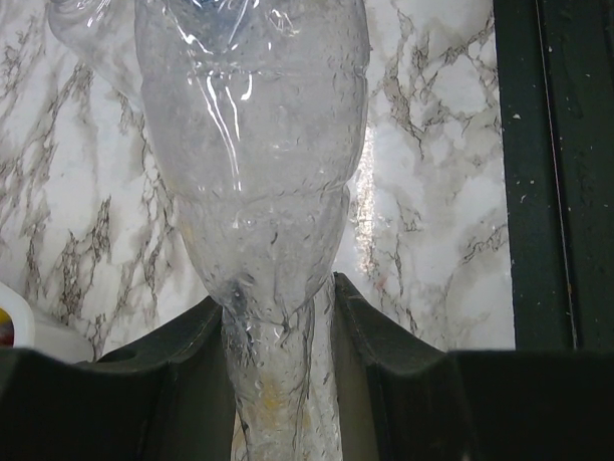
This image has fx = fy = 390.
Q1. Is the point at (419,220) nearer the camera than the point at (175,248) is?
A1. Yes

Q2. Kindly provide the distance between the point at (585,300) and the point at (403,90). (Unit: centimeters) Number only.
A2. 21.5

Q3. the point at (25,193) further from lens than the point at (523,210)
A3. Yes

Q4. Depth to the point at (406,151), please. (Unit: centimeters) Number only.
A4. 32.8

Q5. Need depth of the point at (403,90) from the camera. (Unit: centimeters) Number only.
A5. 34.5

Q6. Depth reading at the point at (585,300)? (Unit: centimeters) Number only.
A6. 26.1

